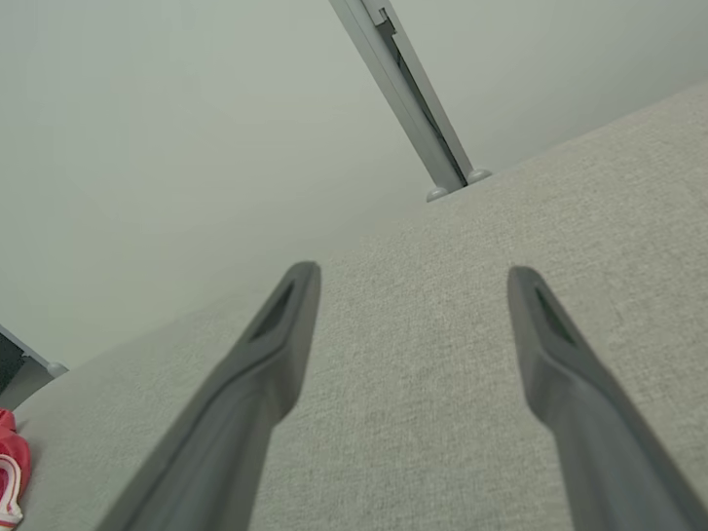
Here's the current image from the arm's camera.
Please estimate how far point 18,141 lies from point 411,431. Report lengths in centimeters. 85.5 centimeters
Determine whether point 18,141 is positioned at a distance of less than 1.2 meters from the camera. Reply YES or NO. YES
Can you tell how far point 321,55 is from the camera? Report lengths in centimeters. 64.3 centimeters
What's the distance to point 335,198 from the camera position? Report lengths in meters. 0.763 meters
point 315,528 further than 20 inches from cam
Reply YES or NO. NO
